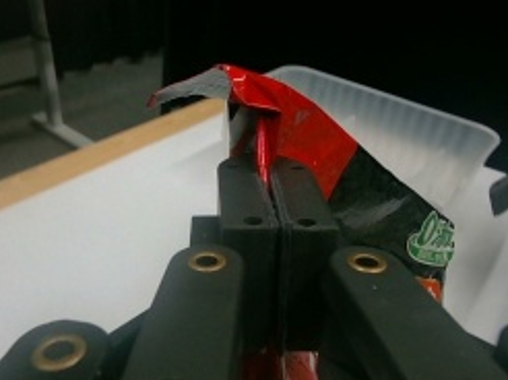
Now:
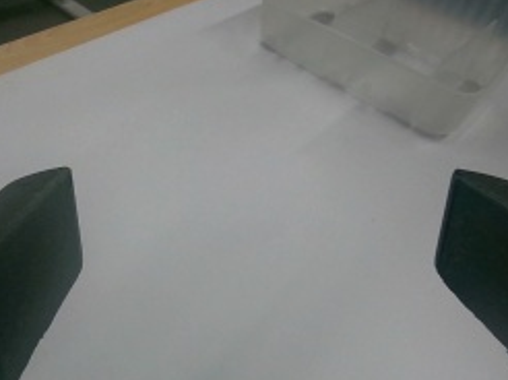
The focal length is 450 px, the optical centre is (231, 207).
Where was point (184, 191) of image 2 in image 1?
hidden
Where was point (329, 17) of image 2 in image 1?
hidden
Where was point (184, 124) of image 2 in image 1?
[148, 267]
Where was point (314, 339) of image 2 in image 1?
out of view
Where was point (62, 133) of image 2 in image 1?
[24, 283]
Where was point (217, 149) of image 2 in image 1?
hidden
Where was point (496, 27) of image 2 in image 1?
[446, 153]
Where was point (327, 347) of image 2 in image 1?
out of view
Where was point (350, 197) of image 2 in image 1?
hidden
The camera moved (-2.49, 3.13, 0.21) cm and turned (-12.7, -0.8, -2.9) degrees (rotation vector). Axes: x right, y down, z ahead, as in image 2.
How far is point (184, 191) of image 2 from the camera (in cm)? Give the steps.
Same point in image 1: hidden, so can't triangulate
Depth ≈ 32.0 cm
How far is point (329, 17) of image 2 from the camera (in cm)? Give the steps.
Same point in image 1: hidden, so can't triangulate
Depth ≈ 50.5 cm
